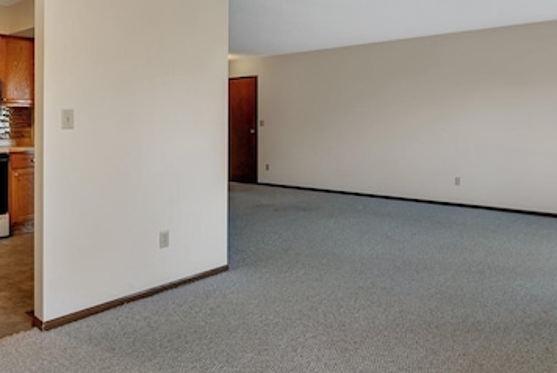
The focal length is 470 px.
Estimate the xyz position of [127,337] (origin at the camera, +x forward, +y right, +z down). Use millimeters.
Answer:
(2564, -767, 758)

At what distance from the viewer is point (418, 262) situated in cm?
380

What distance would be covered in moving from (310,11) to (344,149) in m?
2.87

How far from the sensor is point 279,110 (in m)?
8.13

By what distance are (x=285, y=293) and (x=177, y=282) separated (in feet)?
2.41

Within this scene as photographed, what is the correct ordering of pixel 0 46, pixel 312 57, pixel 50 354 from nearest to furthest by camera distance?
1. pixel 50 354
2. pixel 0 46
3. pixel 312 57

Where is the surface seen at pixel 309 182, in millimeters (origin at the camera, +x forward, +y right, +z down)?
(7858, 525, -95)

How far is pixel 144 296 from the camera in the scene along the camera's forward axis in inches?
121

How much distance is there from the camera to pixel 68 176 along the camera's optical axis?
8.67ft

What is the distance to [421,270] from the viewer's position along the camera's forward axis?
3609mm

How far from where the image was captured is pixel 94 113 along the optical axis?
271cm

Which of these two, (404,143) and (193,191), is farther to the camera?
(404,143)

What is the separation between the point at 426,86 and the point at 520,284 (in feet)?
11.8

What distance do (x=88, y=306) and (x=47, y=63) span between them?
4.51ft

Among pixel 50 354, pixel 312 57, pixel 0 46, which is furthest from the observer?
pixel 312 57

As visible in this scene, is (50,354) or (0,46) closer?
(50,354)

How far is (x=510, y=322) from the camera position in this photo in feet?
8.77

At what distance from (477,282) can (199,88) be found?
237 centimetres

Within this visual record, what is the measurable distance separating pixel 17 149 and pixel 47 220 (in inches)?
109

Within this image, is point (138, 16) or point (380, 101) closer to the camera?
point (138, 16)

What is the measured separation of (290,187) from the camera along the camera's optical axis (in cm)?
808

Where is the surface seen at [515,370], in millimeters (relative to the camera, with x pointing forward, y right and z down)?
(2168, 1070, 814)

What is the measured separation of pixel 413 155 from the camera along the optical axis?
21.3ft
